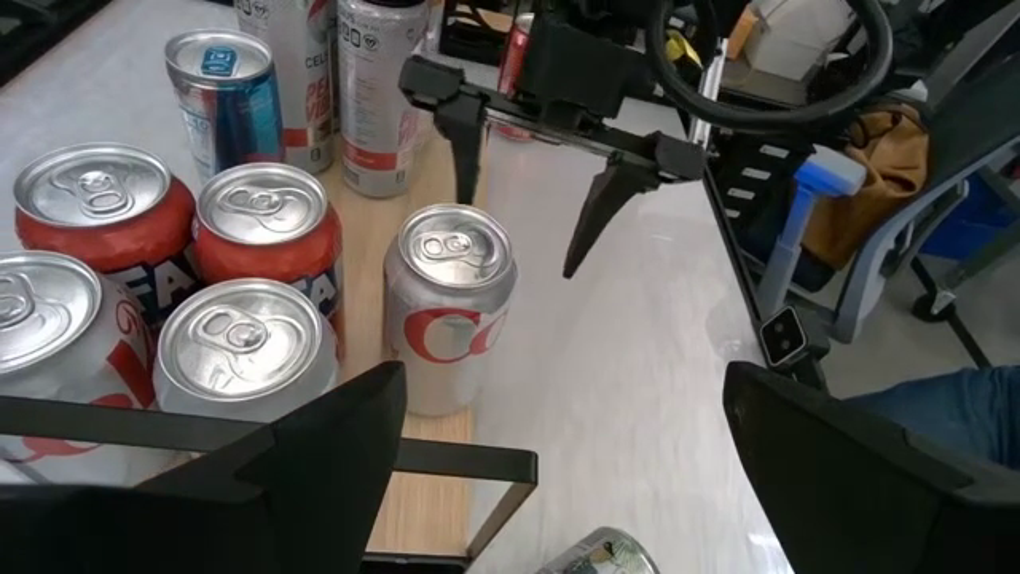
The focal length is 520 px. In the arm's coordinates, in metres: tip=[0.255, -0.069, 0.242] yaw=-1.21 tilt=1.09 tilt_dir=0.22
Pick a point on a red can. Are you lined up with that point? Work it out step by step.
Red can: at (266, 233)
Spot straight below the gripper: below the image
Error right in the image ≈ -0.100 m
Error up in the image ≈ 0.108 m
Image right, in the arm's axes = (cos(yaw), sin(yaw)) = (cos(-1.21), sin(-1.21)) = (0.353, -0.936)
Image up, in the arm's axes = (-sin(yaw), cos(yaw)) = (0.936, 0.353)
Move = error right × image right + error up × image up = -0.100 × (0.353, -0.936) + 0.108 × (0.936, 0.353) = (0.066, 0.132) m
Goal = tip + move = (0.255, -0.069) + (0.066, 0.132) = (0.321, 0.063) m
Length of the move = √(0.066² + 0.132²) = 0.148 m
Lined up (within 0.02 m)? 0.148 ≥ 0.02, so no
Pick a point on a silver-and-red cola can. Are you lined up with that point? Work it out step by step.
Silver-and-red cola can: at (451, 268)
Spot straight below the gripper: below the image
Error right in the image ≈ -0.019 m
Error up in the image ≈ 0.105 m
Image right, in the arm's axes = (cos(yaw), sin(yaw)) = (cos(-1.21), sin(-1.21)) = (0.353, -0.936)
Image up, in the arm's axes = (-sin(yaw), cos(yaw)) = (0.936, 0.353)
Move = error right × image right + error up × image up = -0.019 × (0.353, -0.936) + 0.105 × (0.936, 0.353) = (0.092, 0.055) m
Goal = tip + move = (0.255, -0.069) + (0.092, 0.055) = (0.347, -0.014) m
Length of the move = √(0.092² + 0.055²) = 0.107 m
Lined up (within 0.02 m)? 0.107 ≥ 0.02, so no
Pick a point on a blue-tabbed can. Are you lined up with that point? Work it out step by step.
Blue-tabbed can: at (220, 70)
Spot straight below the gripper: below the image
Error right in the image ≈ -0.151 m
Error up in the image ≈ 0.203 m
Image right, in the arm's axes = (cos(yaw), sin(yaw)) = (cos(-1.21), sin(-1.21)) = (0.353, -0.936)
Image up, in the arm's axes = (-sin(yaw), cos(yaw)) = (0.936, 0.353)
Move = error right × image right + error up × image up = -0.151 × (0.353, -0.936) + 0.203 × (0.936, 0.353) = (0.137, 0.213) m
Goal = tip + move = (0.255, -0.069) + (0.137, 0.213) = (0.392, 0.144) m
Length of the move = √(0.137² + 0.213²) = 0.253 m
Lined up (within 0.02 m)? 0.253 ≥ 0.02, so no
